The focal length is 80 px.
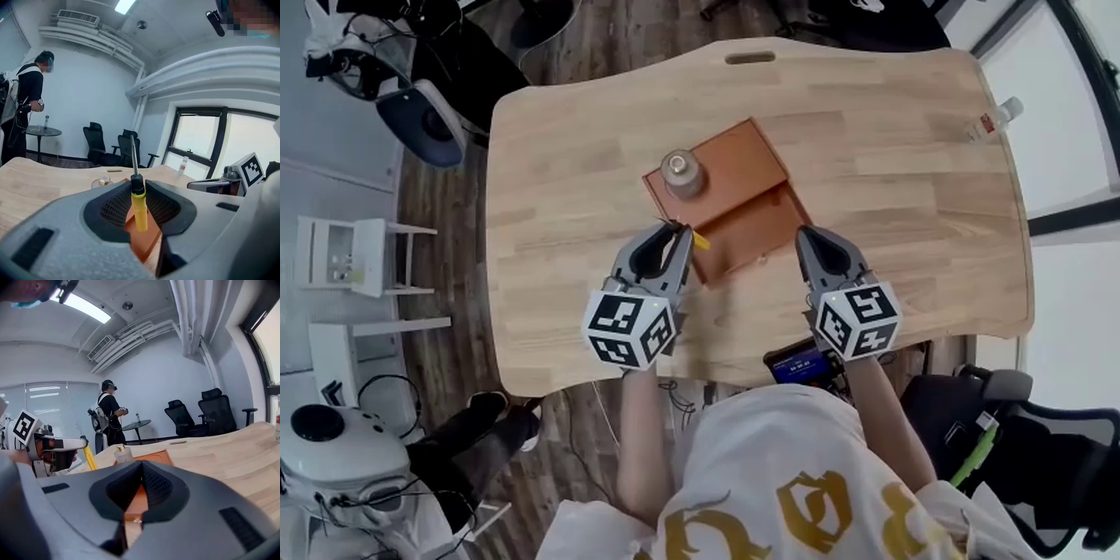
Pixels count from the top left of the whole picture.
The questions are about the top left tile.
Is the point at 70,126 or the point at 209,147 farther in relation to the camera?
the point at 70,126

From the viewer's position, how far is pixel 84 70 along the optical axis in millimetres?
1295

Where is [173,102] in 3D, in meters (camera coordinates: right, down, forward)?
(0.655, -0.722, 1.468)

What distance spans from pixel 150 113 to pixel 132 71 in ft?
4.618

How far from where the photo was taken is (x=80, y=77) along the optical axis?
1291mm

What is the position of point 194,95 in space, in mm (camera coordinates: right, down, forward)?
(894, -723, 1128)

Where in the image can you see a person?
[28,104]

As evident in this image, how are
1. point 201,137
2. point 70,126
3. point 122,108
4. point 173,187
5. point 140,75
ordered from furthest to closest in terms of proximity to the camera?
point 122,108, point 140,75, point 70,126, point 201,137, point 173,187

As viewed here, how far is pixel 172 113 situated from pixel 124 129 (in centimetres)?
100.0

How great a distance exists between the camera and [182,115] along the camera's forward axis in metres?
1.516

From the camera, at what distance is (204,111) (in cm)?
117.2

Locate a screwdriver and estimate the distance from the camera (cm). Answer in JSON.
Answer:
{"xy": [139, 209], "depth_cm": 9.2}

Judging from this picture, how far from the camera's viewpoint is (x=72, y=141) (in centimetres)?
150.7

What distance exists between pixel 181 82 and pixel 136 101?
1409mm

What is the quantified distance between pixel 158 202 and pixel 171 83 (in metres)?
1.572

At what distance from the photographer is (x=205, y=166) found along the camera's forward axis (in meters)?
1.079

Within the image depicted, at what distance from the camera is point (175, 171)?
84.0 cm

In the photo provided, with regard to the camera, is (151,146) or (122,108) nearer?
(151,146)

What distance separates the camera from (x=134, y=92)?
1.879 metres
